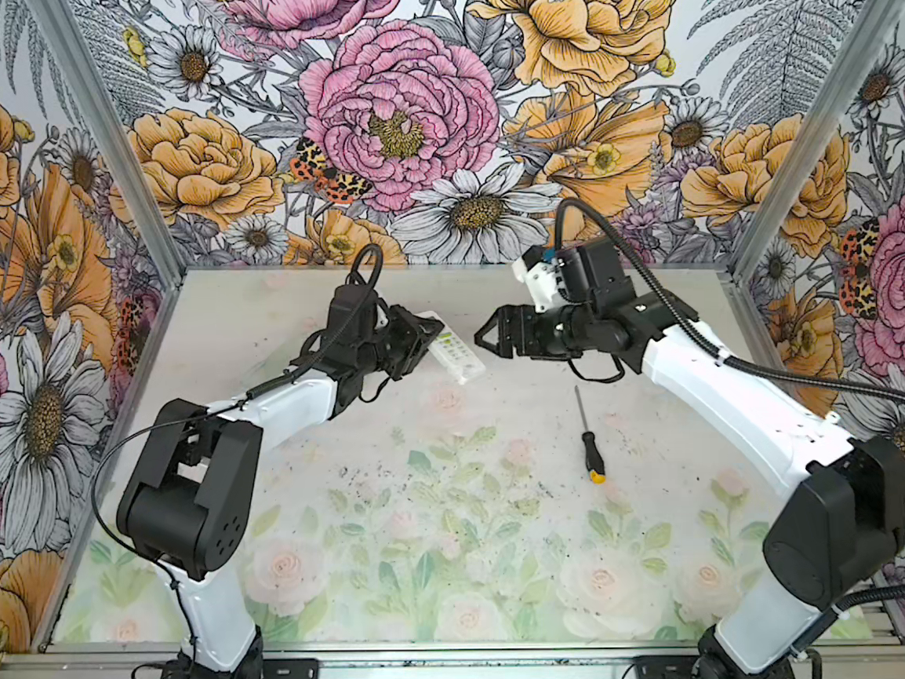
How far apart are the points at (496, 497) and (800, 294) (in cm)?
67.8
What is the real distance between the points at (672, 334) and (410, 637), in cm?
53.5
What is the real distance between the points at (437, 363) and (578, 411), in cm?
29.0
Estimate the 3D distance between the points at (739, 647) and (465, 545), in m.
0.372
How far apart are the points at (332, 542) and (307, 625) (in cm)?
11.5
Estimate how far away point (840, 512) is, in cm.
44.4
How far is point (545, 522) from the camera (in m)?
0.904
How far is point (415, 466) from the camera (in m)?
0.963
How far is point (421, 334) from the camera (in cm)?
83.0
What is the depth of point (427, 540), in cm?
88.2
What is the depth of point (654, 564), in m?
0.857
